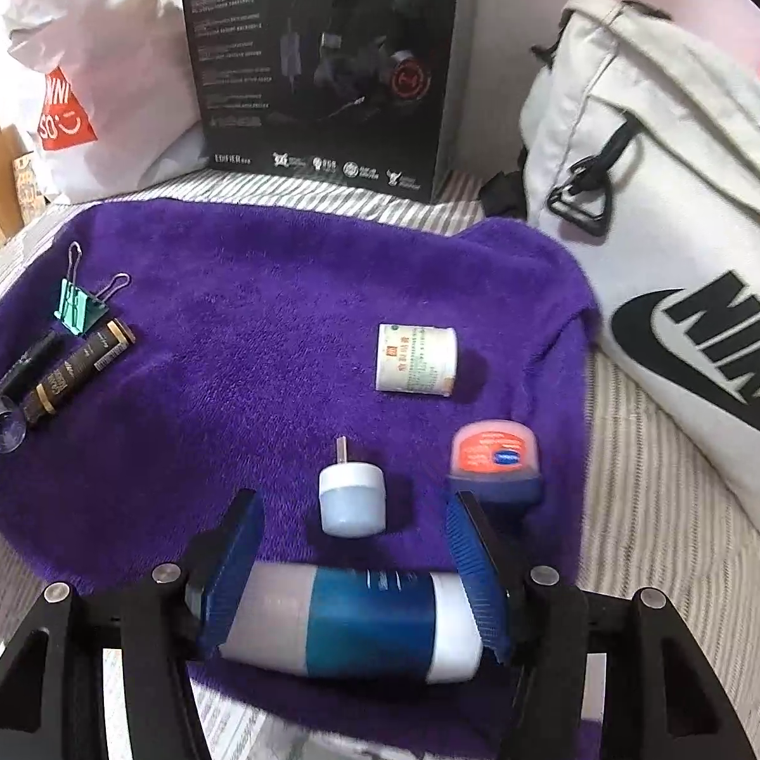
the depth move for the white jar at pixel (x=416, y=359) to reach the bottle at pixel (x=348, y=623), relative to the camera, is closer
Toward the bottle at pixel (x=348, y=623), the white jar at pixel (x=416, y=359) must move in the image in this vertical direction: down.
